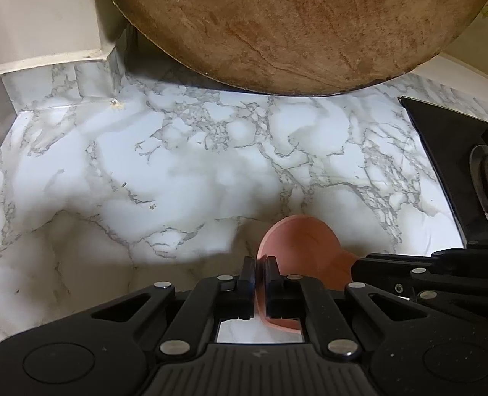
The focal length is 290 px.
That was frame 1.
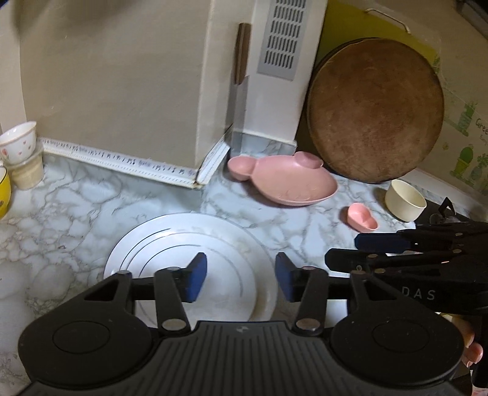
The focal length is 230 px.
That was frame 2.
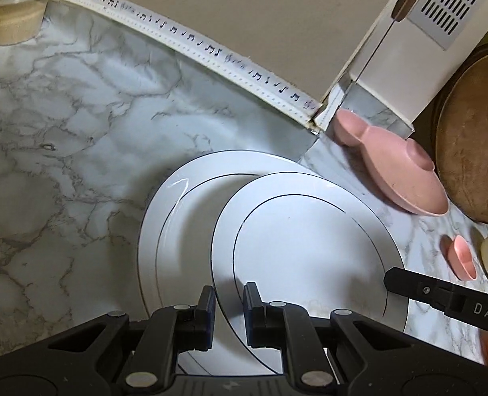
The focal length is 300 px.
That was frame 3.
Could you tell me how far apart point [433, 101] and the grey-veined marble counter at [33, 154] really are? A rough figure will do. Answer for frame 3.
0.55m
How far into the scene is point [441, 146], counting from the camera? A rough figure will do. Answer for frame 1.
0.29m
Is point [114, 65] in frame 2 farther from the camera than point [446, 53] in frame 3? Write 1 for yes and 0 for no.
0
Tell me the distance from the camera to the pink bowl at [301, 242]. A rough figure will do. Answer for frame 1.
0.16m
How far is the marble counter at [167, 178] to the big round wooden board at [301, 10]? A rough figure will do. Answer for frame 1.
0.18m
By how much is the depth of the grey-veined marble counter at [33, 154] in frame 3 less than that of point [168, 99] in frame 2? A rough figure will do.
0.07m
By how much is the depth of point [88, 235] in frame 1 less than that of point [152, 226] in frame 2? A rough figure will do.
0.10m
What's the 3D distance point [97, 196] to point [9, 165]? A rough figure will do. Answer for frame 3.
0.08m
